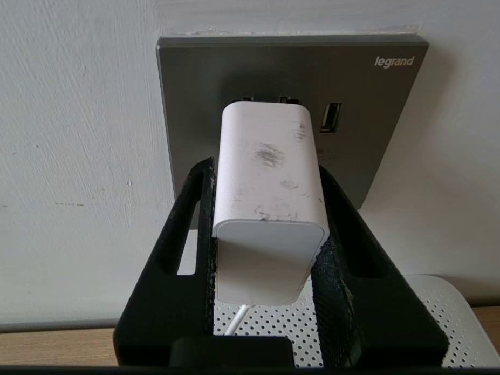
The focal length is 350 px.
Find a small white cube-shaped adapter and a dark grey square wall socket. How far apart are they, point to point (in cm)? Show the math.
Small white cube-shaped adapter: at (269, 213), depth ≈ 8.5 cm
Dark grey square wall socket: at (346, 74), depth ≈ 11.7 cm
Offset across the image ≈ 5.3 cm
Depth offset = 11.7 - 8.5 = 3.2 cm
Distance = √(offset across the image² + depth offset²) = √(5.3² + 3.2²) = 6.2 cm
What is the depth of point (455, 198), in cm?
18.4
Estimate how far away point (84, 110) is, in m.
0.134
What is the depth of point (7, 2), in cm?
10.9
